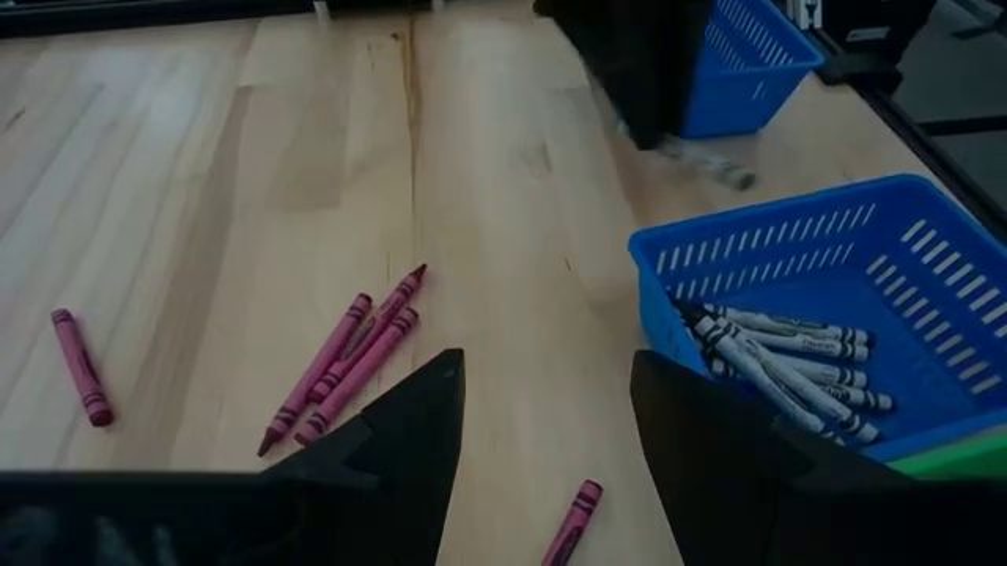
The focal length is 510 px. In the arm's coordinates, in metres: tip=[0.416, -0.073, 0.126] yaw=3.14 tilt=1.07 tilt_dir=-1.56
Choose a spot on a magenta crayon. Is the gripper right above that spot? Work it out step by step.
Magenta crayon: pixel (68, 330)
Where the gripper would land: (543, 540)
Gap right in the image ≈ -0.244 m
Gap up in the image ≈ 0.099 m
Image right, in the arm's axes = (cos(yaw), sin(yaw)) = (cos(3.14), sin(3.14)) = (-1.000, 0.002)
Image up, in the arm's axes = (-sin(yaw), cos(yaw)) = (-0.002, -1.000)
Move = gap right × image right + gap up × image up = -0.244 × (-1.000, 0.002) + 0.099 × (-0.002, -1.000) = (0.244, -0.099) m
Target = tip + move = (0.416, -0.073) + (0.244, -0.099) = (0.660, -0.172) m
Length of the move = √(0.244² + (-0.099)²) = 0.263 m
Lined up (within 0.02 m)? 0.263 ≥ 0.02, so no
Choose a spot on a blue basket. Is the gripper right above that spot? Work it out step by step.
Blue basket: pixel (866, 253)
Where the gripper would land: (543, 540)
Gap right in the image ≈ 0.174 m
Gap up in the image ≈ 0.129 m
Image right, in the arm's axes = (cos(yaw), sin(yaw)) = (cos(3.14), sin(3.14)) = (-1.000, 0.002)
Image up, in the arm's axes = (-sin(yaw), cos(yaw)) = (-0.002, -1.000)
Move = gap right × image right + gap up × image up = 0.174 × (-1.000, 0.002) + 0.129 × (-0.002, -1.000) = (-0.174, -0.129) m
Target = tip + move = (0.416, -0.073) + (-0.174, -0.129) = (0.242, -0.202) m
Length of the move = √((-0.174)² + (-0.129)²) = 0.217 m
Lined up (within 0.02 m)? 0.217 ≥ 0.02, so no
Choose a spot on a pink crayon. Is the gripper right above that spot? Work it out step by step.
Pink crayon: pixel (285, 417)
Where the gripper would land: (543, 540)
Gap right in the image ≈ -0.115 m
Gap up in the image ≈ 0.050 m
Image right, in the arm's axes = (cos(yaw), sin(yaw)) = (cos(3.14), sin(3.14)) = (-1.000, 0.002)
Image up, in the arm's axes = (-sin(yaw), cos(yaw)) = (-0.002, -1.000)
Move = gap right × image right + gap up × image up = -0.115 × (-1.000, 0.002) + 0.050 × (-0.002, -1.000) = (0.115, -0.050) m
Target = tip + move = (0.416, -0.073) + (0.115, -0.050) = (0.531, -0.123) m
Length of the move = √(0.115² + (-0.050)²) = 0.125 m
Lined up (within 0.02 m)? 0.125 ≥ 0.02, so no
